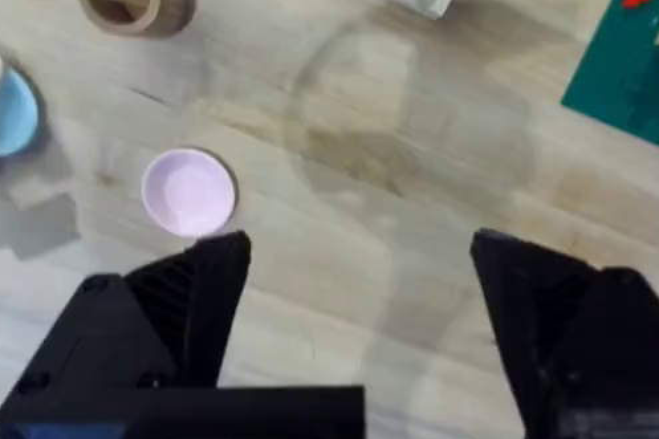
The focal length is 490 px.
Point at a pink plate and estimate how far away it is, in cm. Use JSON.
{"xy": [190, 188], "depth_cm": 42.5}
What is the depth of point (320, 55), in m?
0.401
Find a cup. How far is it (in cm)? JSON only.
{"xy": [139, 1], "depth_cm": 35.6}
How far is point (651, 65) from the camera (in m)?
0.411
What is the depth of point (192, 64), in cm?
40.0
